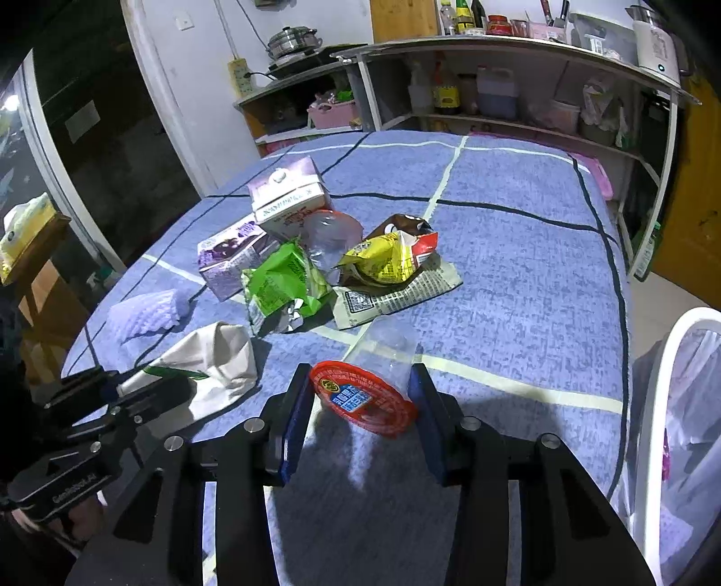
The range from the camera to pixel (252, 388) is 0.15 meters.
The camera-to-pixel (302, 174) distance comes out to 0.17 meters.
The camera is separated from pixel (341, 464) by 0.11 meters.
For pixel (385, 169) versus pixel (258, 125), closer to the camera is pixel (385, 169).
